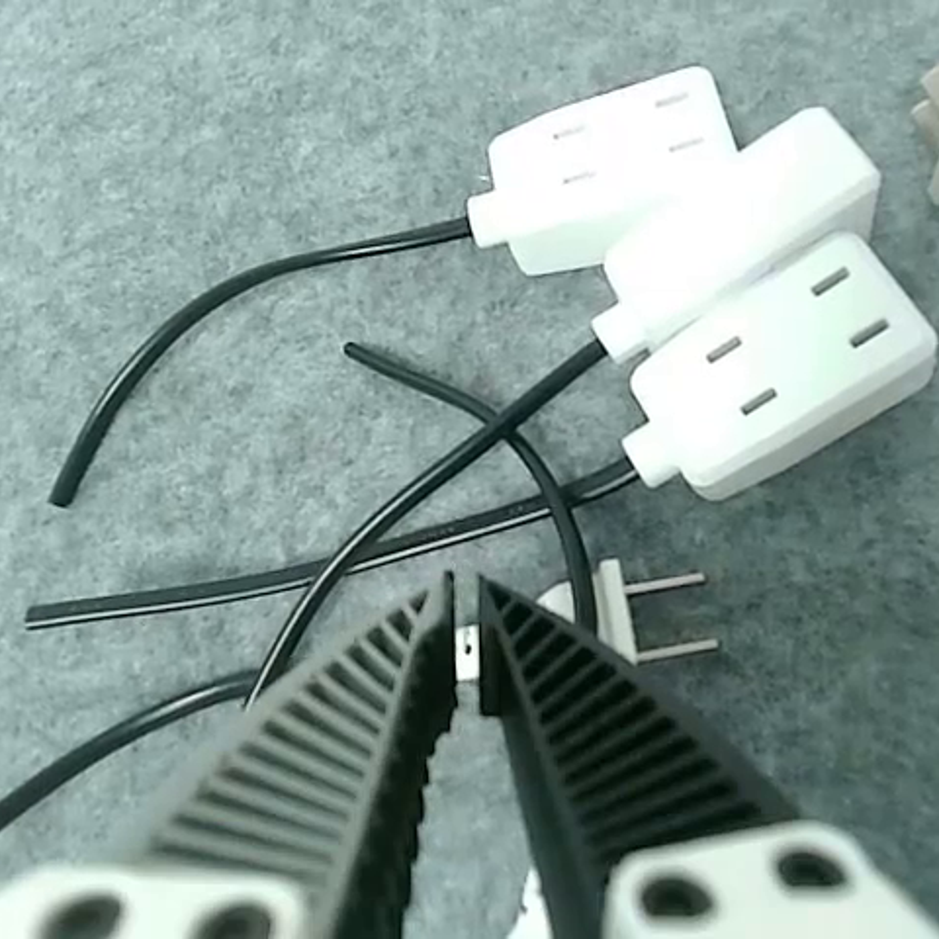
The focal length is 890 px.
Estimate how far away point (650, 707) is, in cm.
9.7
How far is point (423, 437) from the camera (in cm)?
16.4
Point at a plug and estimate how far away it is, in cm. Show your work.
Location: (824, 343)
Edge pixels: (630, 459), (905, 295)
Span in pixels = sqrt((905 - 630)^2 + (459 - 295)^2) = 320 px
Physical span ≈ 4.9 cm
Distance from the camera = focal length * physical span / span in pixels = 890 * 4.9 / 320 = 13.6 cm
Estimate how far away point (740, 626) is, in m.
0.143
